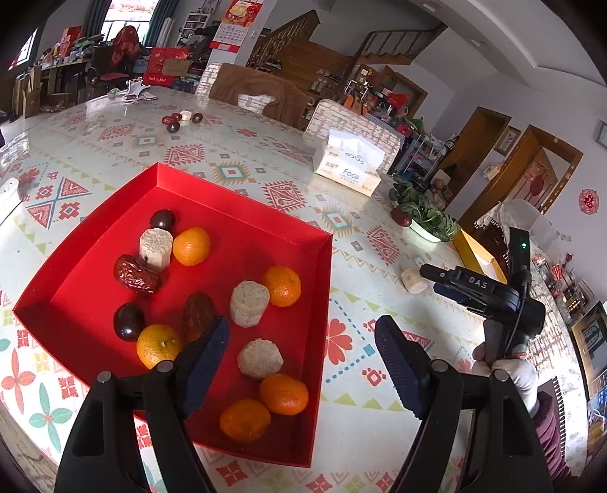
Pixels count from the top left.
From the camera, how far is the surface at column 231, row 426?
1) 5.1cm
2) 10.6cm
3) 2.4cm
2
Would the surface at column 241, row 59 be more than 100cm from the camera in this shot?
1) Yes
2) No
1
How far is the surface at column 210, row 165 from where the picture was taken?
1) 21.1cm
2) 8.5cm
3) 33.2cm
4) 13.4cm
3
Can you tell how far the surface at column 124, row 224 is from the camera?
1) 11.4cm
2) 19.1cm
2
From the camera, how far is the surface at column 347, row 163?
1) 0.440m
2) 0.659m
1
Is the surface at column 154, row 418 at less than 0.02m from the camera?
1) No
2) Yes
1
